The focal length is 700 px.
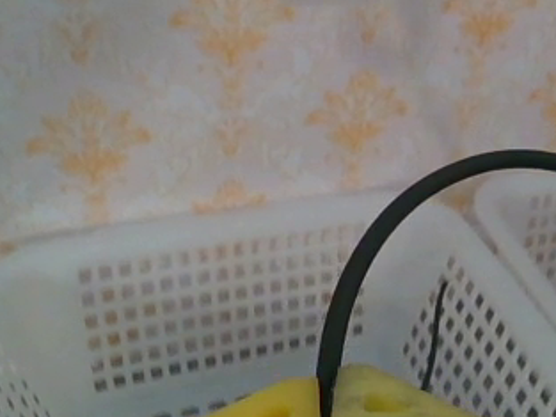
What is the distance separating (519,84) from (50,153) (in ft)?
0.87

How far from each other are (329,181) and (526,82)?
0.13 m

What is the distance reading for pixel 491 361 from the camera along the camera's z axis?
360 millimetres

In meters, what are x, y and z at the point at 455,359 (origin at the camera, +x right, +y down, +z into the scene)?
(0.098, 0.083, 0.387)

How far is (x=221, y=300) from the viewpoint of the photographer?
41.1 centimetres

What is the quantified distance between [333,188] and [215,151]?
7.8 centimetres

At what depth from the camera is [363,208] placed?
41.1 cm

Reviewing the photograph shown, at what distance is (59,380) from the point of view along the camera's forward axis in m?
0.38

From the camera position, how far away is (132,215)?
1.276 ft

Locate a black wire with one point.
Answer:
(516,162)

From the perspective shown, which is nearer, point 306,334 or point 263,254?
point 263,254

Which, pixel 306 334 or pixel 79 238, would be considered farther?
pixel 306 334

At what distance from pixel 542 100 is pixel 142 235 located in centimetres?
25.0

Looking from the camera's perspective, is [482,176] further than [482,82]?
Yes

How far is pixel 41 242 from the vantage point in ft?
1.23

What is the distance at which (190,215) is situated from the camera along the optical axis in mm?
393

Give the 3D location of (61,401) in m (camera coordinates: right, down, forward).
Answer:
(-0.113, 0.101, 0.383)

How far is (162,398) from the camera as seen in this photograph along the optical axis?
1.371ft
